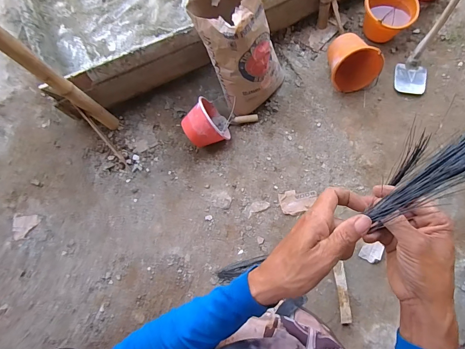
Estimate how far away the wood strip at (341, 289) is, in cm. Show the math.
Opposite edges: (338, 262), (347, 325)
Actual span: about 27.3 cm
Span in the image = sqrt((347 - 338)^2 + (325 - 262)^2) = 64 px
Focal length: about 300 px
Distance = focal length * actual span / span in the image = 300 * 27.3 / 64 = 128.0 cm
